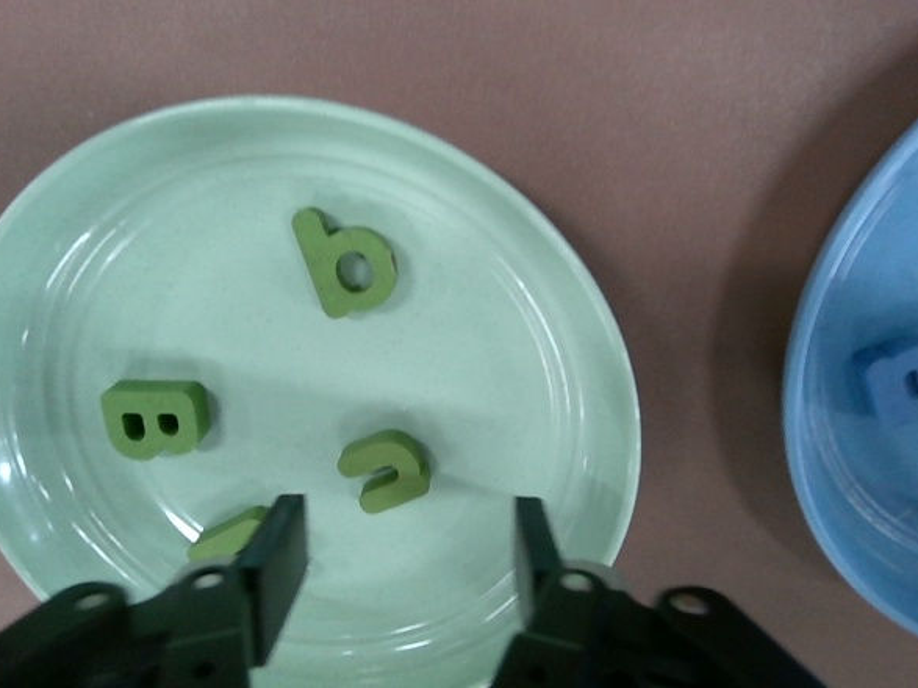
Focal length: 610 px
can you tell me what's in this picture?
a gripper is over a pale green plate holding green letter-shaped pieces, with part of a blue dish off to the right on a brownish surface.
So is the green plate at (36, 249) left of the fingers, or right of them?
Left
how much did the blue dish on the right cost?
i can't tell its price from a photo.
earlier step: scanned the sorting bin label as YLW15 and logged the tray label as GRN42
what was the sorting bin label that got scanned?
it was YLW15
how about the green plate at (36, 249), up or down from the tool axis in the gripper cam?
Up
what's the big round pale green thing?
it's a plate with some small green pieces on it.
